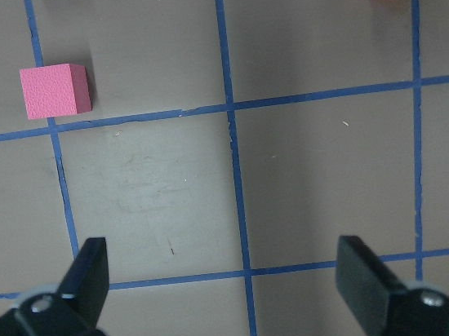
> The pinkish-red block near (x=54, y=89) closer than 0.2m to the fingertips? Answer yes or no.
No.
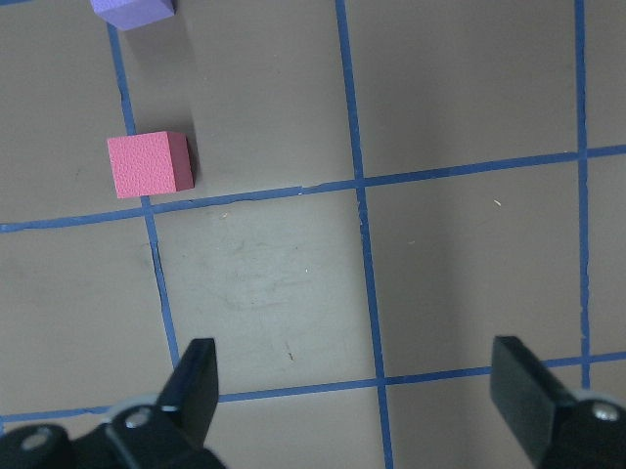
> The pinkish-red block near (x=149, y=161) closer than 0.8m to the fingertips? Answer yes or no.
Yes.
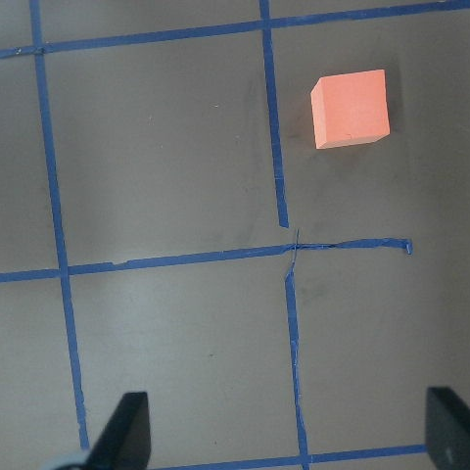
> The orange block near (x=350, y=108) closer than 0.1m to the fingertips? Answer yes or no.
No.
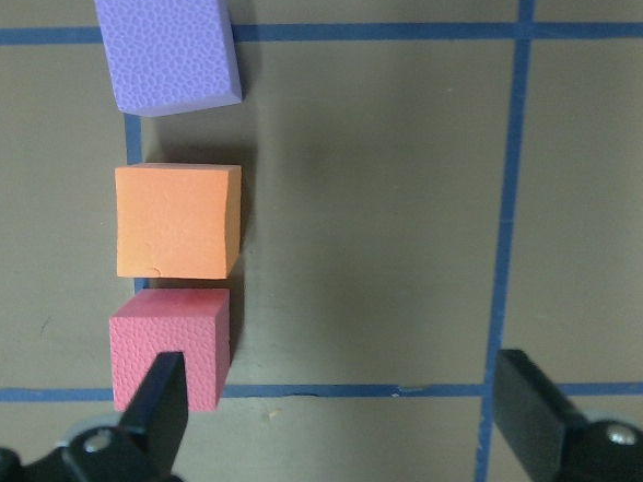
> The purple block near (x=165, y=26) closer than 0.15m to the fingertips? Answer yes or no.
No.
